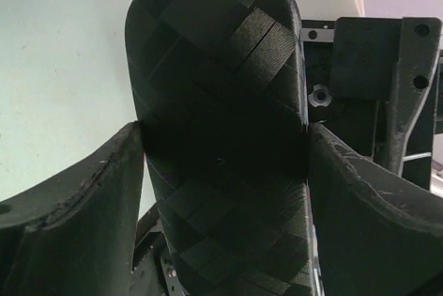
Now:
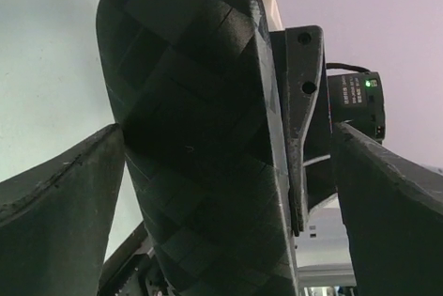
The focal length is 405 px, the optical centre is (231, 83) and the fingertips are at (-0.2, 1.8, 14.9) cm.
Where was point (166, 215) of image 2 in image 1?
[189, 224]
